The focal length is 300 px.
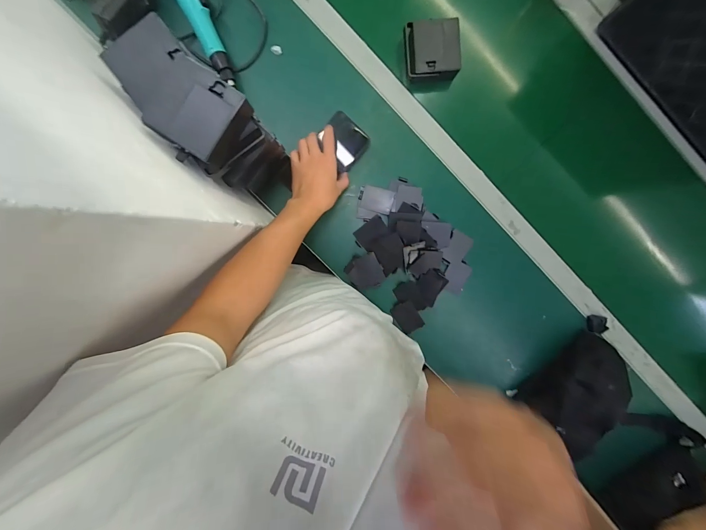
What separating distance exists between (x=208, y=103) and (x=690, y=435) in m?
1.068

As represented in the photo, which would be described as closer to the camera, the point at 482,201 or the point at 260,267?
the point at 260,267

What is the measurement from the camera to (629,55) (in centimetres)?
53.5

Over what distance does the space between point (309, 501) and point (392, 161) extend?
0.525 meters

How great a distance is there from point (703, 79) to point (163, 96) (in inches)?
31.29

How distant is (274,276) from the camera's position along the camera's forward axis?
41.4cm

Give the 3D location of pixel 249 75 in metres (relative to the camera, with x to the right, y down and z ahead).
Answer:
(-0.191, -0.351, 0.556)

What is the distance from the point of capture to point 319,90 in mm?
560

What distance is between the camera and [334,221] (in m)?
0.587

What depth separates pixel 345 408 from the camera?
0.278m

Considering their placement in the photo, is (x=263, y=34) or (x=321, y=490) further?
(x=263, y=34)

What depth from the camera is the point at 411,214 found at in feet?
1.861

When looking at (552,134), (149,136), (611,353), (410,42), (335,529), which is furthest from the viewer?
(552,134)

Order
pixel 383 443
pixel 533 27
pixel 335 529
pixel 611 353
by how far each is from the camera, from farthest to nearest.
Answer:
1. pixel 533 27
2. pixel 611 353
3. pixel 383 443
4. pixel 335 529

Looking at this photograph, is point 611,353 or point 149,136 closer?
point 149,136

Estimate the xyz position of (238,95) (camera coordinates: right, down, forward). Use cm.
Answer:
(-12.5, -18.5, 32.9)

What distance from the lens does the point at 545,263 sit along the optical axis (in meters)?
0.602

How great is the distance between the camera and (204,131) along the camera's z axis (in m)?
0.323

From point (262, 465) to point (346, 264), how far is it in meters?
0.413

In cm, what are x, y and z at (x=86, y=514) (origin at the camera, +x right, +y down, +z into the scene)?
(-12.7, 11.9, 14.3)

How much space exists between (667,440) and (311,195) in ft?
2.965

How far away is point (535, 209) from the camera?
1.130 metres

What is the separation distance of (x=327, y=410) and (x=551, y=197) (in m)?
1.095
